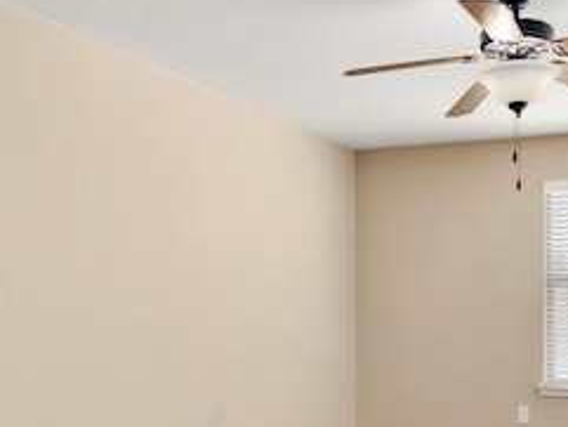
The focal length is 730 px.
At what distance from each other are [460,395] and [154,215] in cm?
271

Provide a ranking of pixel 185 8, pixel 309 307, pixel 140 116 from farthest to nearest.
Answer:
1. pixel 309 307
2. pixel 140 116
3. pixel 185 8

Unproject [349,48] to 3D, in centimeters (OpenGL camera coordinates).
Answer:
(33, 75, -349)

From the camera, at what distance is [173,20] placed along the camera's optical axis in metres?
3.36

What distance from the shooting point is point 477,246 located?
5.35 meters

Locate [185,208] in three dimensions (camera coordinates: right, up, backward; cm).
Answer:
(-50, 1, -422)

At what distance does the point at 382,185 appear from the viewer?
5.81 m

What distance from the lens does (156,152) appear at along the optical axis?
13.3ft

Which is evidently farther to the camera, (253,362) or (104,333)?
(253,362)

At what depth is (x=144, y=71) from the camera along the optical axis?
4.01 m

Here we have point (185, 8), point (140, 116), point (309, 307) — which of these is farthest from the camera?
point (309, 307)

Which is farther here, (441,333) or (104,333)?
(441,333)

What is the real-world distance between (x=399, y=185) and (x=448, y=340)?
1282 millimetres

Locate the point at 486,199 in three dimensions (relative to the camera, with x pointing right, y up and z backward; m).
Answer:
(1.53, 0.11, -5.35)

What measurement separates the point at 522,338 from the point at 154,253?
272 centimetres

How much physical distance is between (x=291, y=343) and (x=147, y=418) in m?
1.37

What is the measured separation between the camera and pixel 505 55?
2.65 m

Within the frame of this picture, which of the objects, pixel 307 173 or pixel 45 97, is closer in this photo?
pixel 45 97

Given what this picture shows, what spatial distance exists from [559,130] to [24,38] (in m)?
3.33

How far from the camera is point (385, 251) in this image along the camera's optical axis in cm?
575

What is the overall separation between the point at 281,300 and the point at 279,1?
2391 mm

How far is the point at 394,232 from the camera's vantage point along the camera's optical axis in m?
5.71

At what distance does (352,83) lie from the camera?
406cm
